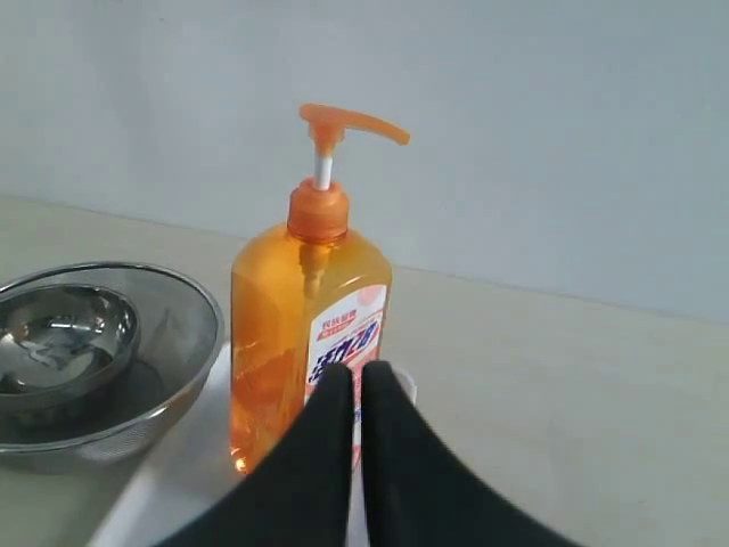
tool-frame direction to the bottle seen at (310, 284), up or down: Down
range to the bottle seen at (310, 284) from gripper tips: 20.0 cm
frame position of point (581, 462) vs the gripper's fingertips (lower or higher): Lower
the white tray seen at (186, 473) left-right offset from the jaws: Left: 13.4 cm
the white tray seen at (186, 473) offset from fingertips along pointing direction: 25.2 cm
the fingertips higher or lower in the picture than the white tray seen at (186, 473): Higher
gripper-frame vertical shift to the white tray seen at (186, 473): Down: 24.5 cm
